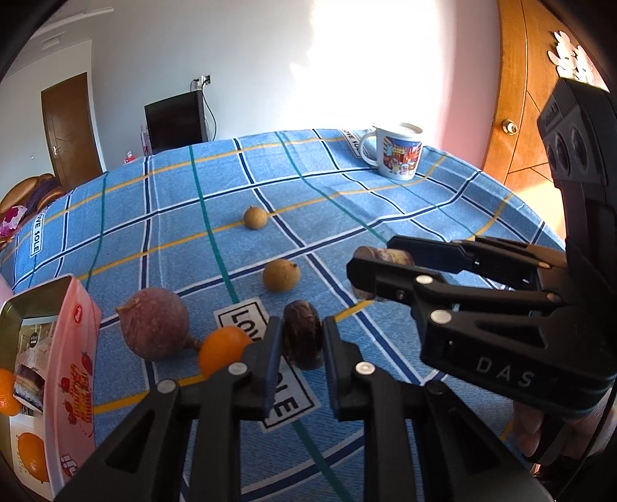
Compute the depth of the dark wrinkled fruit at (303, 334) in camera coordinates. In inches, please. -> I'd say 4.5 inches.
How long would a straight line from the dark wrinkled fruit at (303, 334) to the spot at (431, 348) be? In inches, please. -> I get 2.6 inches.
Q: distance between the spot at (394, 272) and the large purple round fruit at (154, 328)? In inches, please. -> Close to 5.1 inches.
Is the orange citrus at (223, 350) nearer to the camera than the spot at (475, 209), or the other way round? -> The orange citrus at (223, 350) is closer to the camera.
